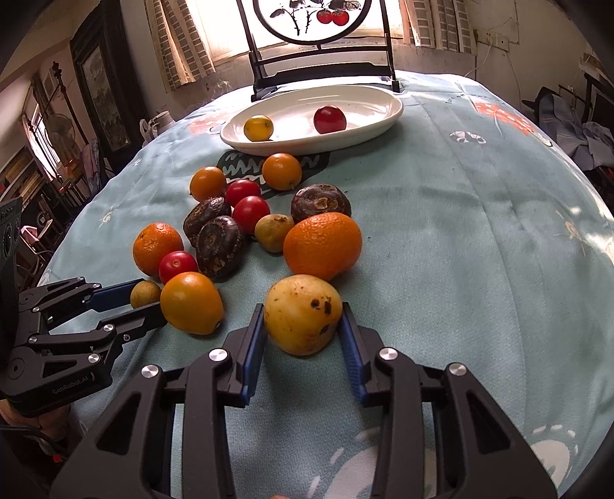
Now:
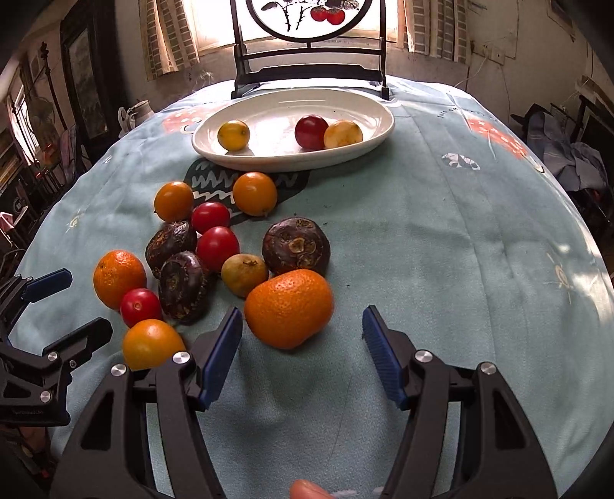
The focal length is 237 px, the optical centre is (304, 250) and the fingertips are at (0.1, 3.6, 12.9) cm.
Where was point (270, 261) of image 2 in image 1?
[298, 217]
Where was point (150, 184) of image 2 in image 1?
[182, 177]
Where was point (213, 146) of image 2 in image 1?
[240, 139]
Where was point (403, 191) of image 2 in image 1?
[415, 164]
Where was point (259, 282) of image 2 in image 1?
[291, 228]
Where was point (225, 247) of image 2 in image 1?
[257, 211]
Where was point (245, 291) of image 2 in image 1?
[277, 243]
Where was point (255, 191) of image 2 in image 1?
[282, 168]
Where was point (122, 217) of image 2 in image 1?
[157, 206]
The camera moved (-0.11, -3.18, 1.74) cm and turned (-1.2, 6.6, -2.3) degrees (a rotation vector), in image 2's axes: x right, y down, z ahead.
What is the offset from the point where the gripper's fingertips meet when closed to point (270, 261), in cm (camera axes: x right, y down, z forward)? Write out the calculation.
Same point in image 1: (298, 217)
Lens distortion: small
Corrected for the turn = (298, 217) rotated by (1.2, -6.6, 2.3) degrees = (272, 211)
Parallax in y = 211 - 261 = -50 px
Pixels from centre = 211 - 250 = -39 px
Depth = (focal length * move down - pixels from centre * move ahead) / parallax = (237 * (-3.18) - (-39) * 1.74) / (-50) = (-753.66 - (-67.86)) / (-50) = -685.8 / (-50) = 13.7 cm
Right of the camera = (x - centre x) * depth / focal length = (270 - 304) * 13.7 / 237 = -2.0 cm
Down from the camera = (y - centre y) * depth / focal length = (261 - 250) * 13.7 / 237 = 0.6 cm
Offset = (right, down, depth) - fingertips = (-2.0, 0.6, 13.7) - (0.1, 3.6, 12.9) = (-2.1, -3.0, 0.8) cm
Is that point where the fingertips would close? no
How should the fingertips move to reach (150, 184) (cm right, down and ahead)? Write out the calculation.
Same point in image 1: (182, 177)
Lens distortion: significant, but it mostly cancels in the depth
Corrected for the turn = (182, 177) rotated by (1.2, -6.6, 2.3) degrees = (148, 160)
Parallax in y = 160 - 184 = -24 px
Pixels from centre = 160 - 250 = -90 px
Depth = (focal length * move down - pixels from centre * move ahead) / parallax = (237 * (-3.18) - (-90) * 1.74) / (-24) = (-753.66 - (-156.6)) / (-24) = -597.06 / (-24) = 24.9 cm
Right of the camera: about -19.8 cm
Down from the camera: about -8.5 cm
Offset = (right, down, depth) - fingertips = (-19.8, -8.5, 24.9) - (0.1, 3.6, 12.9) = (-19.9, -12.1, 12.0) cm
Is that point where the fingertips would close? no
